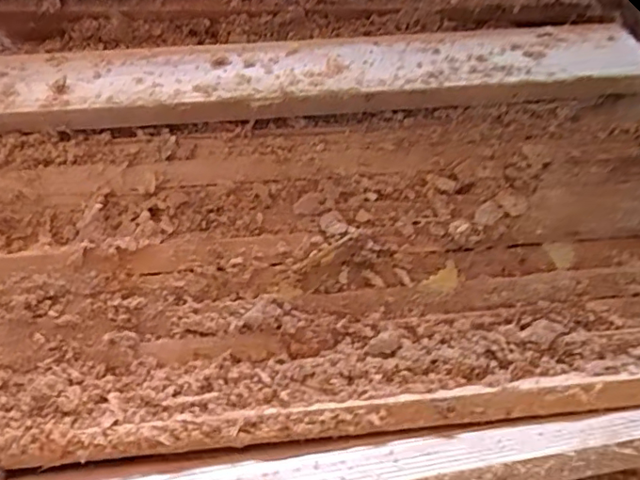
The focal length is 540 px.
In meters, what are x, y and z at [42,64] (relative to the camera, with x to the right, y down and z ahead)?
(-0.202, -0.128, 0.382)

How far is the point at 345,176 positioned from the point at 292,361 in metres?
0.136

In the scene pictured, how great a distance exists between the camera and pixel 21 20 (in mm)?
419

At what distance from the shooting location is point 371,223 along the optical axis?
378 millimetres

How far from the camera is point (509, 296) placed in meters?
0.383

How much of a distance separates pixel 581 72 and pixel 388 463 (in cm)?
31.1

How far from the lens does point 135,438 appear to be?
0.306 meters

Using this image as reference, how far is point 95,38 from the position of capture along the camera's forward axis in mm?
428

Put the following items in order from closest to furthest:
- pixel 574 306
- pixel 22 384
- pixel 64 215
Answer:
1. pixel 22 384
2. pixel 64 215
3. pixel 574 306

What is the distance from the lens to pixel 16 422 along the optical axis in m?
0.305

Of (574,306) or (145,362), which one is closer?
(145,362)

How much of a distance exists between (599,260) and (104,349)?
1.135 ft

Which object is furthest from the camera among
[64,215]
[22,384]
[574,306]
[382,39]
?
[382,39]

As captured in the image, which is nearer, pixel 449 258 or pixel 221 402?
pixel 221 402

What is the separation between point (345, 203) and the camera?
0.382m

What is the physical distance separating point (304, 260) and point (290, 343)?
55 mm

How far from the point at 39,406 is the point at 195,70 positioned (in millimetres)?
246

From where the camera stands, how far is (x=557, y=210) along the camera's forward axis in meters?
0.400

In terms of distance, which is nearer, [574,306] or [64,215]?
[64,215]

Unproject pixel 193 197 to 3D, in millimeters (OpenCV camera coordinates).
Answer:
(-87, -30, 369)

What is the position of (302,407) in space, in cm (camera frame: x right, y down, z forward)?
(-1.1, 10.1, 32.8)

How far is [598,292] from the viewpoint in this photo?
0.396 metres

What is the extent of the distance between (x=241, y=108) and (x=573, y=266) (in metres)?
0.259
